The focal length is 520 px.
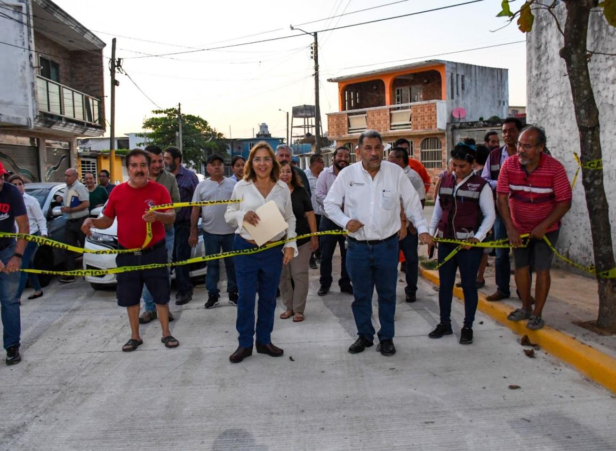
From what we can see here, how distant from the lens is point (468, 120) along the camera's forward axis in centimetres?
2938

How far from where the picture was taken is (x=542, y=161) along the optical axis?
478 centimetres

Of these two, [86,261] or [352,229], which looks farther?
[86,261]

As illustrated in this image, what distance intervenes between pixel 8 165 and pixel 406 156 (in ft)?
50.8

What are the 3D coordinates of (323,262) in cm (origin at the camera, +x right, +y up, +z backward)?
(22, -52, -733)

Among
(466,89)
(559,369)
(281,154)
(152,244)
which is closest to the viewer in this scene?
(559,369)

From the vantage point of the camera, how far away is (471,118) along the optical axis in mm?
30125

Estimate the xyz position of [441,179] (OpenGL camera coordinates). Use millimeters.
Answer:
(1380, 478, -5387)

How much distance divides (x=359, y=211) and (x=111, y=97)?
2184 centimetres

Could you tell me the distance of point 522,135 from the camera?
15.4ft

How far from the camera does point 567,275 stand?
698 centimetres

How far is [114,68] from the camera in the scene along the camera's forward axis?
77.6ft

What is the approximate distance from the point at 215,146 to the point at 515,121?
147 ft

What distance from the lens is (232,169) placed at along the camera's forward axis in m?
7.86

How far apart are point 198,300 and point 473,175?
4.11 m

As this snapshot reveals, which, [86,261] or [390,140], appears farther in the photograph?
[390,140]

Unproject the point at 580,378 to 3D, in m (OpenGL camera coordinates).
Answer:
(2.14, -1.20, -4.10)

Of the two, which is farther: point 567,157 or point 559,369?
point 567,157

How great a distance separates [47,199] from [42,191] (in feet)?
1.11

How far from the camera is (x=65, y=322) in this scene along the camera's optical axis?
636 centimetres

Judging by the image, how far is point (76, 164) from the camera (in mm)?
24031

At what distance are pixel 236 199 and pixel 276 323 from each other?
177 cm

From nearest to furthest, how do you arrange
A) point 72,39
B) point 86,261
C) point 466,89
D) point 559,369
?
1. point 559,369
2. point 86,261
3. point 72,39
4. point 466,89
